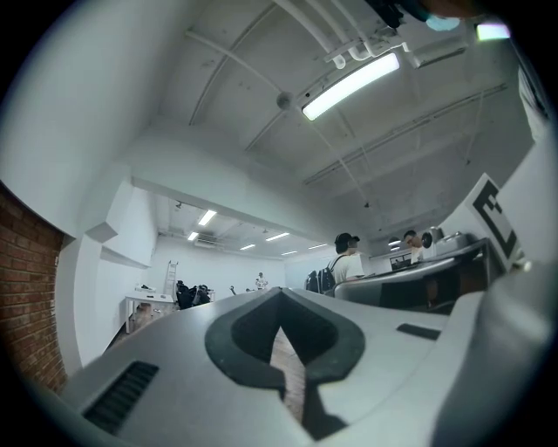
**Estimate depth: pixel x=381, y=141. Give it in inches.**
Around 73.7 inches.

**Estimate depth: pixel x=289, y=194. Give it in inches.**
Around 99.4 inches.

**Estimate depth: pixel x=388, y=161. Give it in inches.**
Around 95.2 inches.

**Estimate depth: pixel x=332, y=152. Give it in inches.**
Around 90.6 inches.

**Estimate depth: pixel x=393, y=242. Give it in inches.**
Around 176.5 inches.

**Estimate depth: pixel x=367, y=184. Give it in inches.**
Around 125.6 inches.

